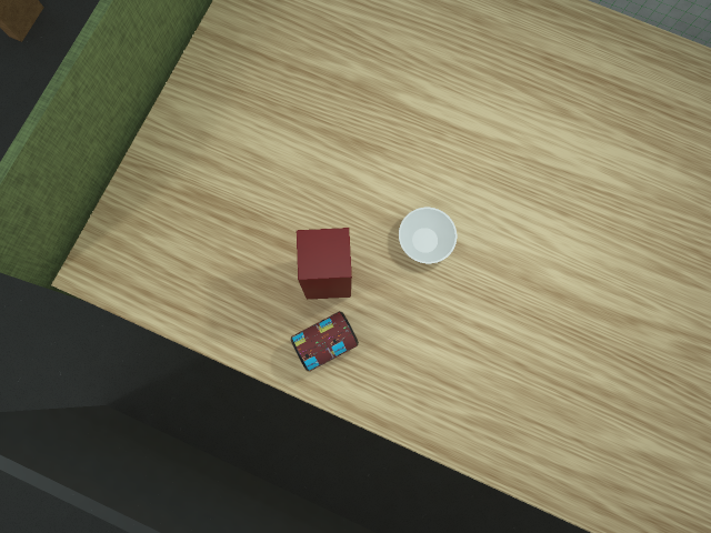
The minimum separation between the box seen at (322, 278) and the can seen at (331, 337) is 3.2 centimeters.
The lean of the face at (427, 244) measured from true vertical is 89°.
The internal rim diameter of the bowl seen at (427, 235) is 10.7 centimeters.
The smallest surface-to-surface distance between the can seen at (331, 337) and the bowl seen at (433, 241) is 16.6 centimeters.
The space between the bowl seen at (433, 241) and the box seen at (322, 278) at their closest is 10.0 centimeters.
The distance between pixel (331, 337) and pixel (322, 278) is 15.9 centimeters.
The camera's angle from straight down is 12°.
